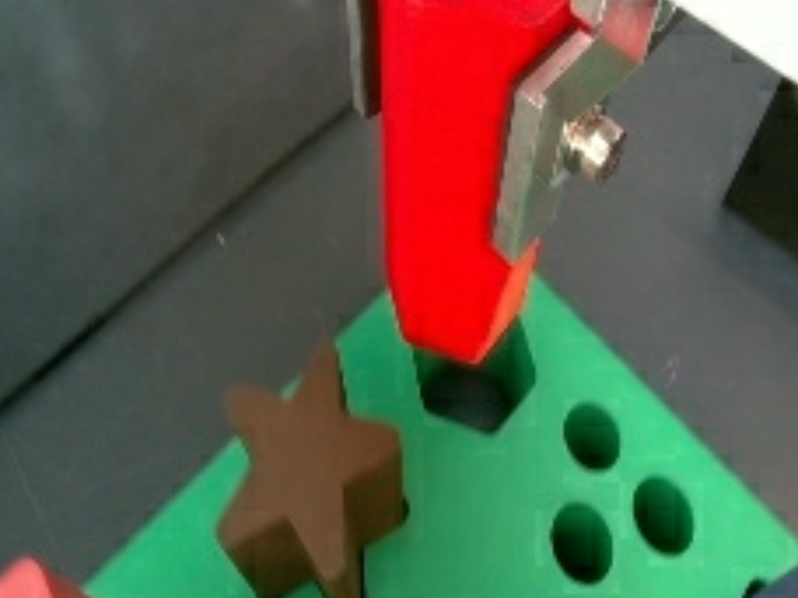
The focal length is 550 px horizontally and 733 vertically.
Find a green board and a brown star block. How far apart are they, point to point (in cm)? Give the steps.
Green board: pixel (586, 547), depth ≈ 21.3 cm
Brown star block: pixel (323, 487), depth ≈ 15.3 cm
Difference in the image plane ≈ 9.9 cm
Depth difference = 21.3 - 15.3 = 6.0 cm
Total distance = √(difference in the image plane² + depth difference²) = √(9.9² + 6.0²) = 11.6 cm
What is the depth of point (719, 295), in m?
0.30
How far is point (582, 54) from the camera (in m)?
0.10
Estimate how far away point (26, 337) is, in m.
0.27
